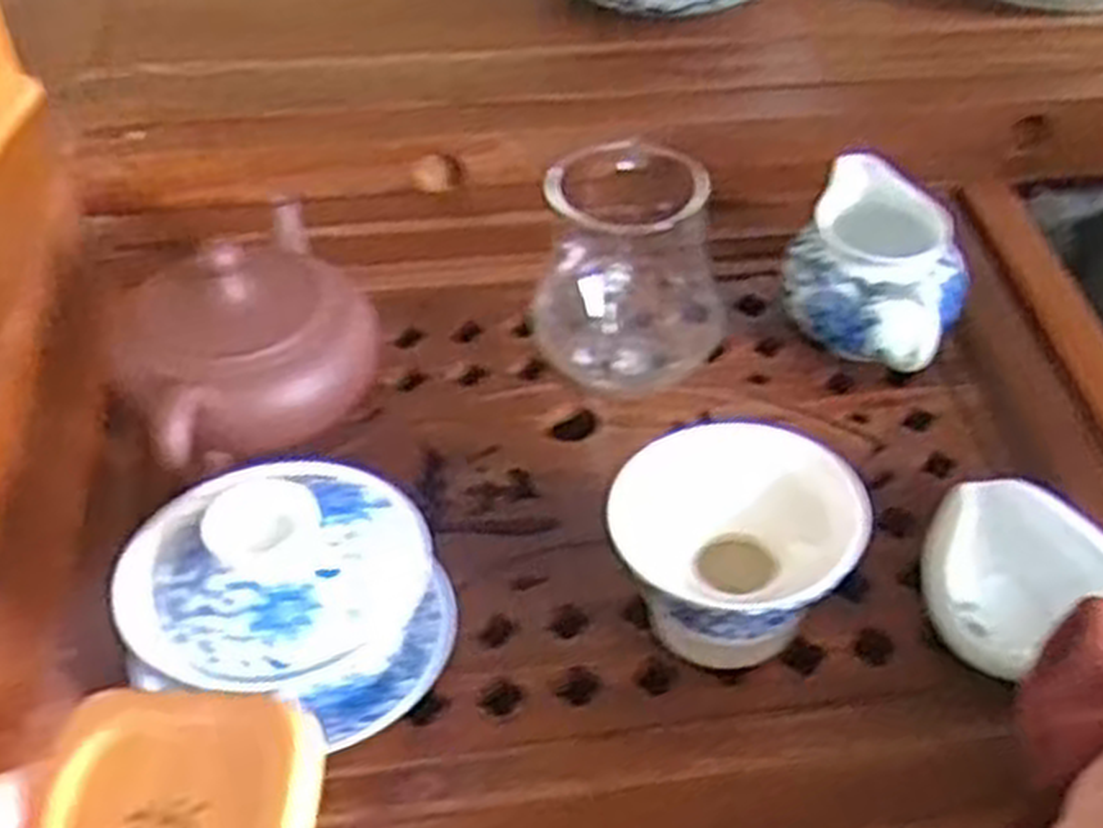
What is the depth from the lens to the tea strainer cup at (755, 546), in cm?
42.7
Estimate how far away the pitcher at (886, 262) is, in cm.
54.3
